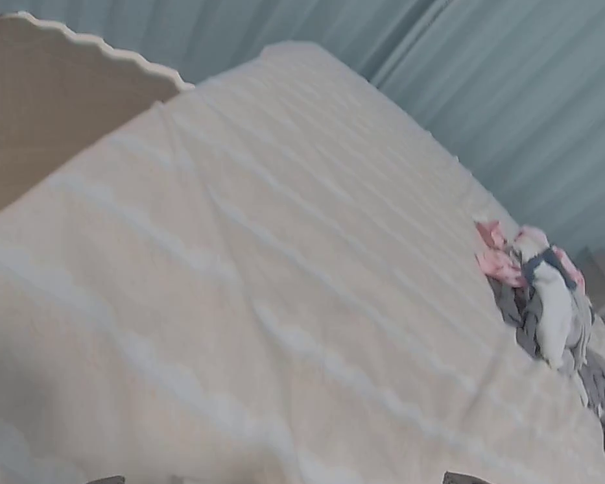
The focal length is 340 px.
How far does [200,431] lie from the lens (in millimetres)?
141

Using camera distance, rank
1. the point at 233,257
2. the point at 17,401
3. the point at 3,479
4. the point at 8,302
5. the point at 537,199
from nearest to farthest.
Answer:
the point at 3,479
the point at 17,401
the point at 8,302
the point at 233,257
the point at 537,199

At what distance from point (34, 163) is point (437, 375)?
948 millimetres

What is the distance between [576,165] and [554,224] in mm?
352

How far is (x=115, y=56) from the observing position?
127.6 cm

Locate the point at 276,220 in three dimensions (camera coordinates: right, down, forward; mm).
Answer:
(-23, -19, 300)

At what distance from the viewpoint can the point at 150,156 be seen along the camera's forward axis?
0.267 metres

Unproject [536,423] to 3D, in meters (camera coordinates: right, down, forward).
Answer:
(0.310, 0.218, 0.343)

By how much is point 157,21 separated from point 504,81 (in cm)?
137.9

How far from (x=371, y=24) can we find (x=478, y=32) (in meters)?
0.397

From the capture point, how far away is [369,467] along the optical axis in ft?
0.580

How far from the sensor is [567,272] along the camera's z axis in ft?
1.954

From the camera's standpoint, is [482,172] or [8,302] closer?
[8,302]

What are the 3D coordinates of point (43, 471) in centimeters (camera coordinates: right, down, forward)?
(-10.4, 8.6, 9.0)

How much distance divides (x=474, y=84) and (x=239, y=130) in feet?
4.108

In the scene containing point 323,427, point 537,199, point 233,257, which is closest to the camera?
point 323,427

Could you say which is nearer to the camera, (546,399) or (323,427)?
(323,427)

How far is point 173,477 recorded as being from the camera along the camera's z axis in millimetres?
118

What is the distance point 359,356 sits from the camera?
0.243 m

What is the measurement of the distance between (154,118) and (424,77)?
1242 mm

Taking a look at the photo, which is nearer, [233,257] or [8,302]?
[8,302]

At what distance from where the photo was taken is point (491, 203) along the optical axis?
3.579ft

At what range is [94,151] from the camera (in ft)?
0.810
